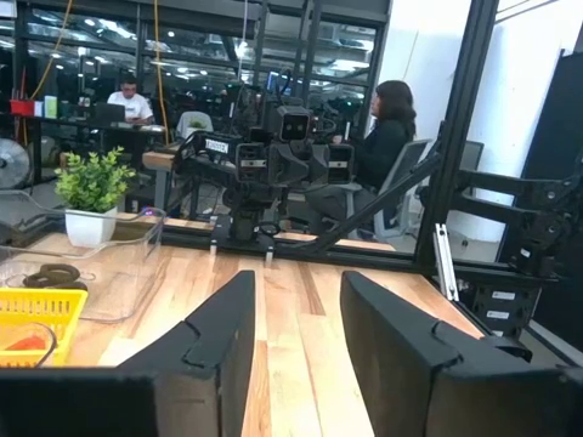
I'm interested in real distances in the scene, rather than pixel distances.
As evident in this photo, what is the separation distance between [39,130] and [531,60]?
4.195 meters

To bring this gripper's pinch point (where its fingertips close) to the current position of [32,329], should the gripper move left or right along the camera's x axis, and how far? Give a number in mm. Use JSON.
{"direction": "left", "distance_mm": 273}

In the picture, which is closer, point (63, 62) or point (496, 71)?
point (496, 71)

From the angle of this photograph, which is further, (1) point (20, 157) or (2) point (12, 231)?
(1) point (20, 157)

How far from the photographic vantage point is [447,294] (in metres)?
0.700

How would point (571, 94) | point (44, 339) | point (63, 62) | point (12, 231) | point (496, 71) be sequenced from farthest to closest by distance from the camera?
point (63, 62)
point (496, 71)
point (571, 94)
point (12, 231)
point (44, 339)

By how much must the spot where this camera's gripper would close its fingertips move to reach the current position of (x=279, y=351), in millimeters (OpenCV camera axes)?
(-17, 135, 347)

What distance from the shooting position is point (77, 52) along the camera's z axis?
3.497 meters

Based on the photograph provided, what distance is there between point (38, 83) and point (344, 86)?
9.447 feet

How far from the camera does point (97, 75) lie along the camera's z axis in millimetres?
3539

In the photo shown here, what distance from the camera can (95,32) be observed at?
137.03 inches

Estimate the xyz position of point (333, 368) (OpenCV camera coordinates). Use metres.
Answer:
(0.046, 0.168, 0.443)

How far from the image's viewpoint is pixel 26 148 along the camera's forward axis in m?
3.602

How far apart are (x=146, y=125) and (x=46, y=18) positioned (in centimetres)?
141.5

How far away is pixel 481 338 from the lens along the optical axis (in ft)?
1.861

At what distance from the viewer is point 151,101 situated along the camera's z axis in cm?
359.2

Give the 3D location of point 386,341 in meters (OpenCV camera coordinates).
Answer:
(0.018, 0.024, 0.077)

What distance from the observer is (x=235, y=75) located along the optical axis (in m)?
3.604

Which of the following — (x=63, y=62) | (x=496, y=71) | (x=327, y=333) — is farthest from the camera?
(x=63, y=62)

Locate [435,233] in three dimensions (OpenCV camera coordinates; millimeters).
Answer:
(272, 29, 766)

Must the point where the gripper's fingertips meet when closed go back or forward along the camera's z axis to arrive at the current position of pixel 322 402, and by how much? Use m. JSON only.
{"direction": "forward", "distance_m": 0.274}

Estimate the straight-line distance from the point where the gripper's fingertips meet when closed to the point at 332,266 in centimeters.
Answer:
65.9

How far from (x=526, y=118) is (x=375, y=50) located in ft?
4.816

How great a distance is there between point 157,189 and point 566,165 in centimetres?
242.0

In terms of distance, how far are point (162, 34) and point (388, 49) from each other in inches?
81.65

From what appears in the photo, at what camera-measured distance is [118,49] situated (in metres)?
3.509
